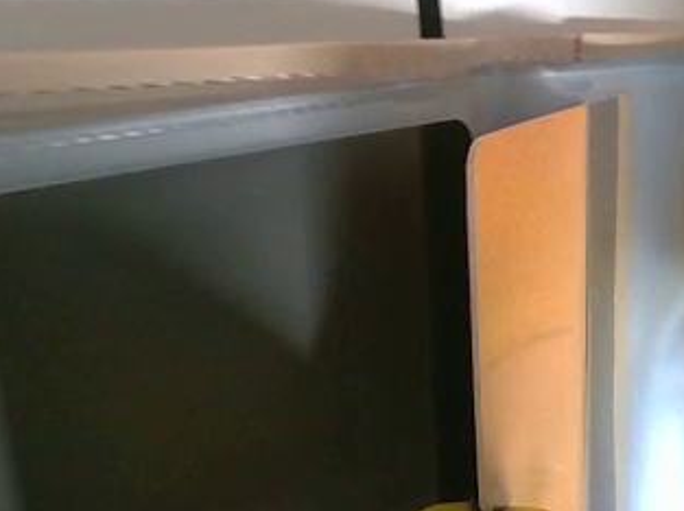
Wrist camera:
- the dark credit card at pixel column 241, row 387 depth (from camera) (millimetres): 93
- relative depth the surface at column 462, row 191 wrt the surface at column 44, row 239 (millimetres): 29
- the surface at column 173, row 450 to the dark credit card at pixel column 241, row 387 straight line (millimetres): 9
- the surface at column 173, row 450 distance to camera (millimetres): 90
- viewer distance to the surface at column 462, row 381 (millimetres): 113
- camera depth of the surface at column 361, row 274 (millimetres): 101
